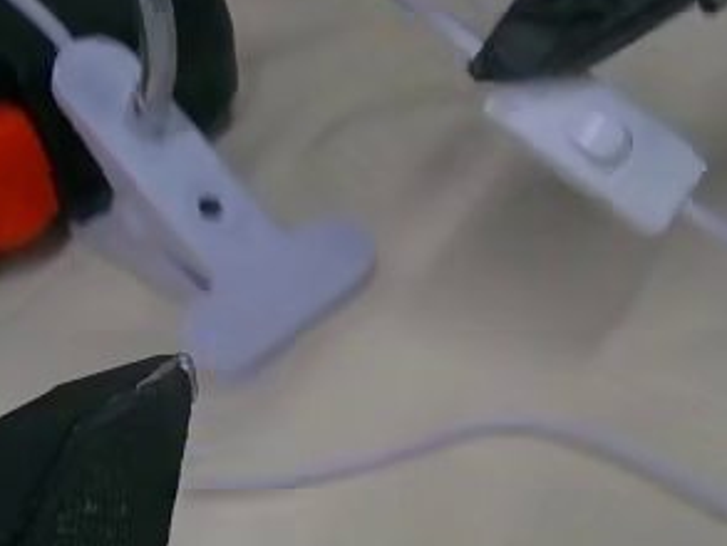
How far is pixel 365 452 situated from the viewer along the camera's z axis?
0.262m

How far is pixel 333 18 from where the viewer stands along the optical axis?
44.7cm

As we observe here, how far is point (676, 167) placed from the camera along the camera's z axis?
0.810 feet

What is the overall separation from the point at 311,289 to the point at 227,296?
26 millimetres

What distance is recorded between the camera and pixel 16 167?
308 millimetres

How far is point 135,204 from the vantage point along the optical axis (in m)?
0.300

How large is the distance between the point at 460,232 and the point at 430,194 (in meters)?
0.024

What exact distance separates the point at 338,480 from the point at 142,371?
0.168 meters

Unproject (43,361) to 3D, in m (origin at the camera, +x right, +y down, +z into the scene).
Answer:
(-0.095, 0.026, 0.300)

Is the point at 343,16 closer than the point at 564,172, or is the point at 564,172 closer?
the point at 564,172

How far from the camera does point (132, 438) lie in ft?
0.282

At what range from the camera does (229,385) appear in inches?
11.30

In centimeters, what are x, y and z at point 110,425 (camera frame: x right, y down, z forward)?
(-2.0, 1.2, 8.1)

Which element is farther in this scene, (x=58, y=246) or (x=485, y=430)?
(x=58, y=246)

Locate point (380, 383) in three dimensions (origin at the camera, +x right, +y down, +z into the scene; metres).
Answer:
(0.005, 0.032, 0.282)

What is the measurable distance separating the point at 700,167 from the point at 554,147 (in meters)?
0.040

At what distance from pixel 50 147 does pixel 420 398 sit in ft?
0.463

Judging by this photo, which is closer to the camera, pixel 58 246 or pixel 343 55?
pixel 58 246

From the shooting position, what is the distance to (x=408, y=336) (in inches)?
11.63

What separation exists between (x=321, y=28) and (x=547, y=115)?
0.213 meters

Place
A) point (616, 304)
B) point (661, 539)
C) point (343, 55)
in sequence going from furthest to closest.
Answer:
point (343, 55)
point (616, 304)
point (661, 539)

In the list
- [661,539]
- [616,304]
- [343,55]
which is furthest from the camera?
[343,55]

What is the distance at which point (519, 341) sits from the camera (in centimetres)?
28.9
